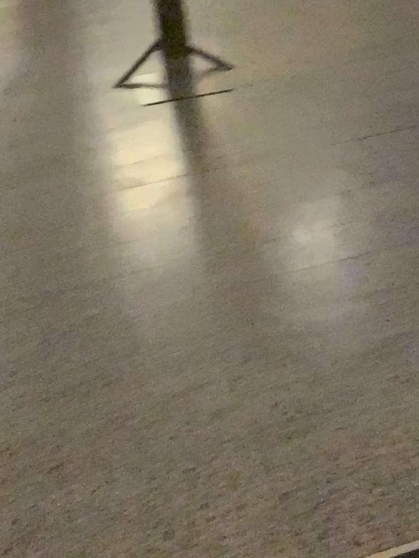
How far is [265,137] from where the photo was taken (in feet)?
11.4

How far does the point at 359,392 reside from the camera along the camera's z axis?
217 centimetres

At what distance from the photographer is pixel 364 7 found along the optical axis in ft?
15.7

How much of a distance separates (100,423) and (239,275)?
0.66 meters

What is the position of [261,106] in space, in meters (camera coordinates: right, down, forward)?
(0.21, -0.70, 3.77)

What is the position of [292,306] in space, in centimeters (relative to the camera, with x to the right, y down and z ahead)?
(22, 7, 250)

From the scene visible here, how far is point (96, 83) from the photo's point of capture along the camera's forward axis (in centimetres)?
426

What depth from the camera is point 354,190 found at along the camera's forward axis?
3.01 metres

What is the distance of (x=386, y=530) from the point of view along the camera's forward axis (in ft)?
5.90

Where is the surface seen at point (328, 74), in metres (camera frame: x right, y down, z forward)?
(0.51, -0.88, 4.00)

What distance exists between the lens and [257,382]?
2.25 m

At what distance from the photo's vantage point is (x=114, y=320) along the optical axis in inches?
100

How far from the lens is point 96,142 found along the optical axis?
3.64 m
